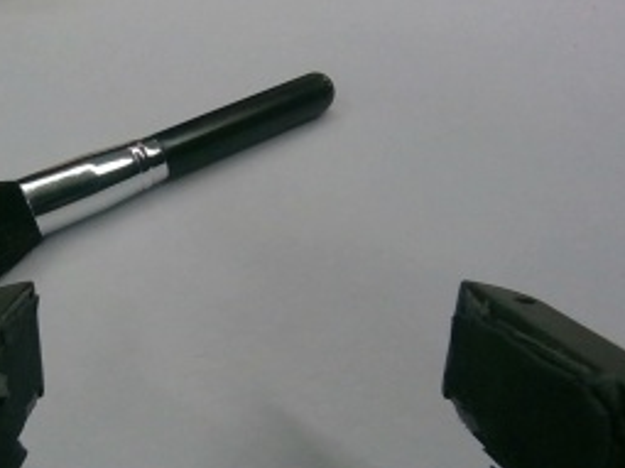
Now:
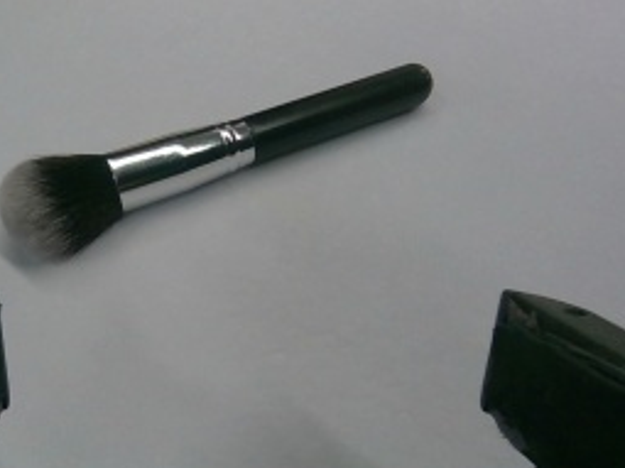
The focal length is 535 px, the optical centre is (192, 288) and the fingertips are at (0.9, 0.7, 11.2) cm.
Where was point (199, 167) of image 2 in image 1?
[113, 186]
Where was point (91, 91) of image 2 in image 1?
[7, 122]
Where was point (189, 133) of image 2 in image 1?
[101, 153]
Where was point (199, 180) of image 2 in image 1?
[115, 198]
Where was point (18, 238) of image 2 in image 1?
out of view
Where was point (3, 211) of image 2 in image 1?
out of view
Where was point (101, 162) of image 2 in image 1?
[13, 188]
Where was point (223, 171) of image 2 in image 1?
[138, 188]
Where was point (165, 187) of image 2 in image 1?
[81, 208]
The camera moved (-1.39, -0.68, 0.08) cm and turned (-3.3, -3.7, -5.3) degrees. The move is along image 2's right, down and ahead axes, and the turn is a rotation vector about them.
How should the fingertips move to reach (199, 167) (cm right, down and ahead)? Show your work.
Same point in image 1: (113, 186)
Lens distortion: small
Without the rotation = (113, 186) rotated by (3.3, 3.7, 5.3) degrees = (158, 149)
Shift in x = 158 - 199 = -41 px
Pixels from centre = 158 - 192 = -34 px
Depth = (focal length · move right - pixels from centre · move ahead) / shift = (535 · (-1.39) - (-34) · 0.08) / (-41) = (-743.65 - (-2.72)) / (-41) = -740.93 / (-41) = 18.1 cm
Right of the camera = (x - centre x) · depth / focal length = (199 - 192) · 18.1 / 535 = 0.2 cm
Down from the camera = (y - centre y) · depth / focal length = (167 - 288) · 18.1 / 535 = -4.1 cm
From the fingertips = (right, down, depth) - fingertips = (0.2, -4.1, 18.1) - (0.9, 0.7, 11.2) = (-0.7, -4.8, 6.9) cm
If I closed now, would that point be between the fingertips? no
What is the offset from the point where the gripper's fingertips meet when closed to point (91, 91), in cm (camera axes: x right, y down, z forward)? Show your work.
Same point in image 1: (7, 122)
Lens distortion: small
Without the rotation = (7, 122) rotated by (3.3, 3.7, 5.3) degrees = (59, 76)
Shift in x = 59 - 91 = -32 px
Pixels from centre = 59 - 192 = -133 px
Depth = (focal length · move right - pixels from centre · move ahead) / shift = (535 · (-1.39) - (-133) · 0.08) / (-32) = (-743.65 - (-10.64)) / (-32) = -733.01 / (-32) = 22.9 cm
Right of the camera = (x - centre x) · depth / focal length = (91 - 192) · 22.9 / 535 = -4.3 cm
Down from the camera = (y - centre y) · depth / focal length = (91 - 288) · 22.9 / 535 = -8.4 cm
From the fingertips = (right, down, depth) - fingertips = (-4.3, -8.4, 22.9) - (0.9, 0.7, 11.2) = (-5.2, -9.1, 11.7) cm
If I closed now, would that point be between the fingertips? no
